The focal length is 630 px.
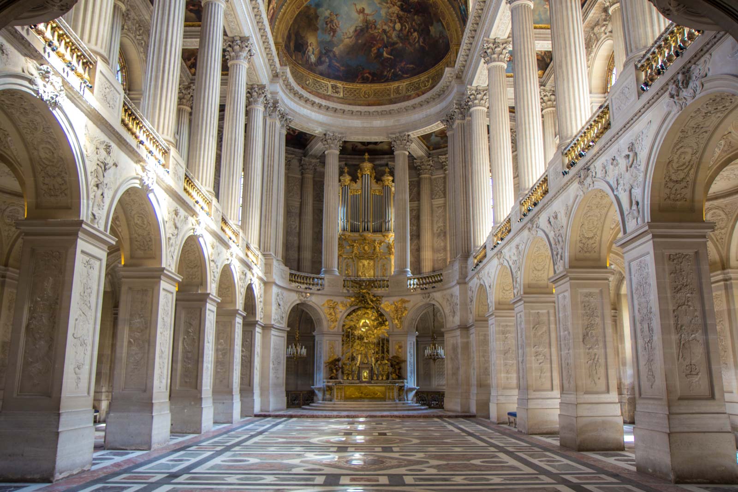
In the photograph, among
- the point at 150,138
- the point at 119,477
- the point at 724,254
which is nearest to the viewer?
the point at 119,477

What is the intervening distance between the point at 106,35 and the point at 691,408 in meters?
11.3

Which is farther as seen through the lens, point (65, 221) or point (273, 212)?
point (273, 212)

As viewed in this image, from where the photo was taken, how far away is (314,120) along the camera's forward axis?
31000 millimetres

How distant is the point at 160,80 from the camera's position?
14.5m

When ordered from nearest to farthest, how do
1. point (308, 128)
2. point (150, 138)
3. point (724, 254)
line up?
point (150, 138) < point (724, 254) < point (308, 128)

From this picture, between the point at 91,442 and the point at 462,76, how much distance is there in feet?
72.7

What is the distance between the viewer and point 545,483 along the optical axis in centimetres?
904

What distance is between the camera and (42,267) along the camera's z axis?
979 centimetres

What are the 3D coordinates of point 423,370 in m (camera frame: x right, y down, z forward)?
(2.81, 6.42, 32.22)

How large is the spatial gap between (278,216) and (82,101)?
1841 cm

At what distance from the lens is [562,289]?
14.0 metres

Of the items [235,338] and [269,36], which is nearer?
[235,338]

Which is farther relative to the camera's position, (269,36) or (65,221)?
(269,36)

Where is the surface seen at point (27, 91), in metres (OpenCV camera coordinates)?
(-4.52, -2.04, 8.30)

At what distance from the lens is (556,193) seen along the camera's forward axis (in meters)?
14.4

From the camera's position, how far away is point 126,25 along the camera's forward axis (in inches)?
835

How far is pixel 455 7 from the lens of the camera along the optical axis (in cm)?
2850

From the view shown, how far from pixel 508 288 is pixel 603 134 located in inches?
355

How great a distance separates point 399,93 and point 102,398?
20.0m

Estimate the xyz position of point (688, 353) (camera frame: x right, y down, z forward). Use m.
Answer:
(4.89, 1.64, 9.58)

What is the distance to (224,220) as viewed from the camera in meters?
19.6

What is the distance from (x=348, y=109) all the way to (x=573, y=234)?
1992cm
